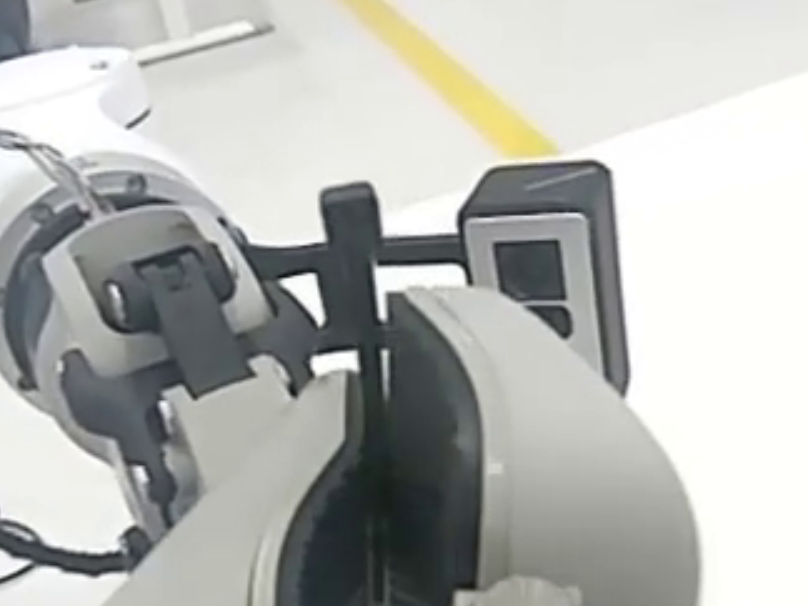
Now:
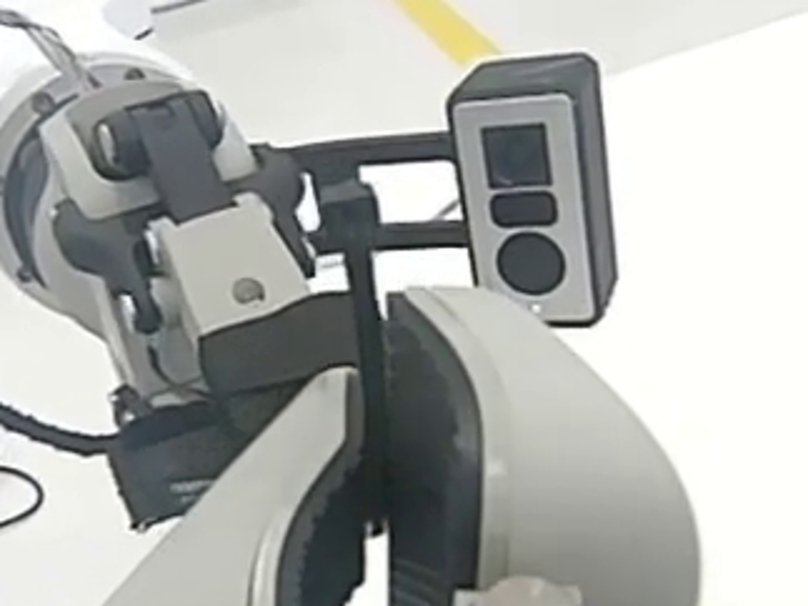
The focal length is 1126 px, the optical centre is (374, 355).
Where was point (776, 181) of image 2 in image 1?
[784, 246]
